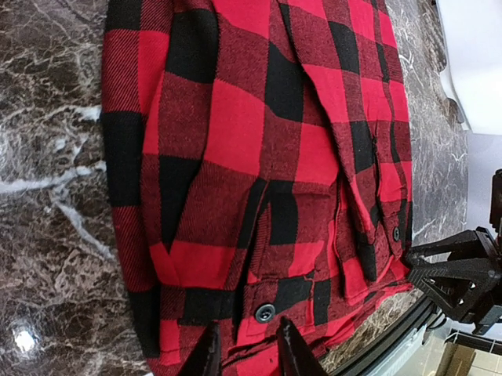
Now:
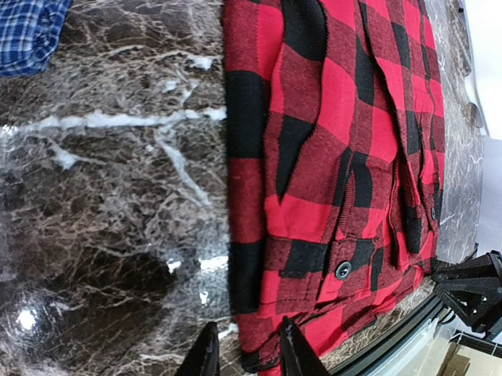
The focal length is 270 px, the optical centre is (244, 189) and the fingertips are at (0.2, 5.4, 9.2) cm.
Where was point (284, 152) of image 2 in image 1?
[168, 195]
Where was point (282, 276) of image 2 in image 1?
[183, 324]
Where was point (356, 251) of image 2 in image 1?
[280, 292]
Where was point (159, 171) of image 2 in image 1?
[59, 230]
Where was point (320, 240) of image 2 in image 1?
[223, 287]
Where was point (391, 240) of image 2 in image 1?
[339, 270]
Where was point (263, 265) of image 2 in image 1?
[159, 313]
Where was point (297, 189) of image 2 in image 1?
[190, 233]
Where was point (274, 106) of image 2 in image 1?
[147, 148]
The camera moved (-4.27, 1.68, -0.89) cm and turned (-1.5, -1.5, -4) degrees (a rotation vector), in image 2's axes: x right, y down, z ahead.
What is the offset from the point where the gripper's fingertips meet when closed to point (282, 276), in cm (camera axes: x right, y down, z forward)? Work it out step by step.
In image 1: (183, 324)
Lens distortion: too large to triangulate
Depth by eye ≈ 12.9 cm
Right of the camera ≈ 1.9 cm
Down from the camera ≈ 4.4 cm
Offset = (right, down, depth) - fingertips = (1.9, 4.4, 12.9) - (0.2, 5.4, 9.2) = (1.7, -1.0, 3.7) cm
Between the fingers? no
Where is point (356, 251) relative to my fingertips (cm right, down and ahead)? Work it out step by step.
In image 1: (280, 292)
Lens distortion: too large to triangulate
Depth by eye ≈ 15.2 cm
Right of the camera ≈ 6.9 cm
Down from the camera ≈ 3.8 cm
Offset = (right, down, depth) - fingertips = (6.9, 3.8, 15.2) - (0.2, 5.4, 9.2) = (6.7, -1.6, 6.0) cm
Between the fingers? no
